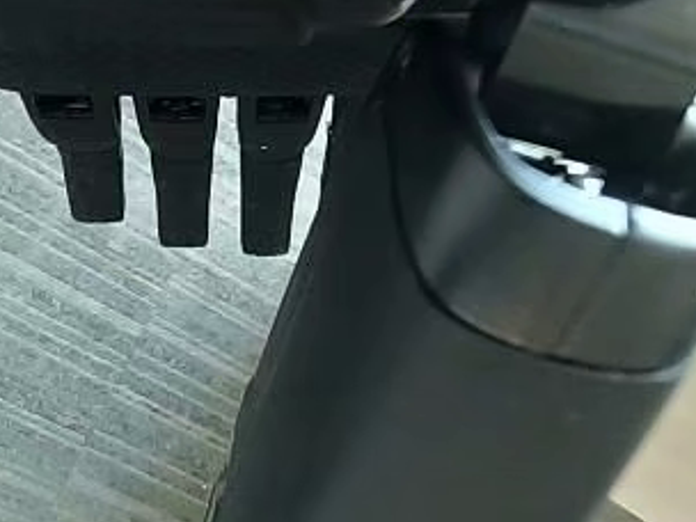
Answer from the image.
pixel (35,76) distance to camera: 88 millimetres
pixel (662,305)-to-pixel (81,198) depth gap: 83 millimetres
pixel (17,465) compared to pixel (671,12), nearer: pixel (671,12)
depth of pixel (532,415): 78 millimetres
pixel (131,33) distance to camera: 64 millimetres
